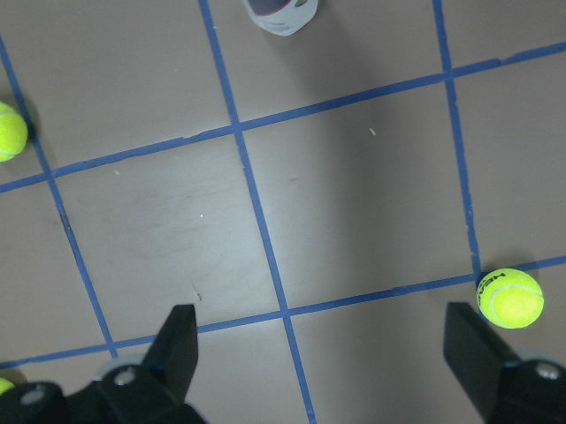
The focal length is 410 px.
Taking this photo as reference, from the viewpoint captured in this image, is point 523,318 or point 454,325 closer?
point 454,325

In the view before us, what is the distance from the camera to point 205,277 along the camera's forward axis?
512 mm

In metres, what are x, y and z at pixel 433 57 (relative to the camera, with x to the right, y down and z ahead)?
(0.161, -0.170, 0.446)

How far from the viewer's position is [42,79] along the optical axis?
1.565 ft

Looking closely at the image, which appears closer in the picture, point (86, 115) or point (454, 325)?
point (454, 325)

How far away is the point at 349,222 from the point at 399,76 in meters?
0.172

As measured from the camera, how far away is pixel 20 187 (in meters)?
0.505

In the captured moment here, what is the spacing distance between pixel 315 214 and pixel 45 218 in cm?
33.5

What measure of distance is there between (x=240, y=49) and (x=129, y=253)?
28.0cm

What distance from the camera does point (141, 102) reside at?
0.475m

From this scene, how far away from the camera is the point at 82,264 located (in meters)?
0.519

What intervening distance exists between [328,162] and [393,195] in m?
0.085

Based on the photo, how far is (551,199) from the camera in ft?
1.520

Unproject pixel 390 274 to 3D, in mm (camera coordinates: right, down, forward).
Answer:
(126, 73, 492)

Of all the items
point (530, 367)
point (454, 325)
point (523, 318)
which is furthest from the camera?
point (523, 318)

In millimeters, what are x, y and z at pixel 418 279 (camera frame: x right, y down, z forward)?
(160, 79, 491)

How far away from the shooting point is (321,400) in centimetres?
53.2

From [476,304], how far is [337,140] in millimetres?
258

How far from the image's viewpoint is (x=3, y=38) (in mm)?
470

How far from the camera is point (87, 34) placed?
1.521 feet

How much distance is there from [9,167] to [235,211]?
284 mm

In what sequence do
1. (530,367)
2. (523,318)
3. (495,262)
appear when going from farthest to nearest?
1. (495,262)
2. (523,318)
3. (530,367)

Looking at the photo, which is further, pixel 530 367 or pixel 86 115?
pixel 86 115
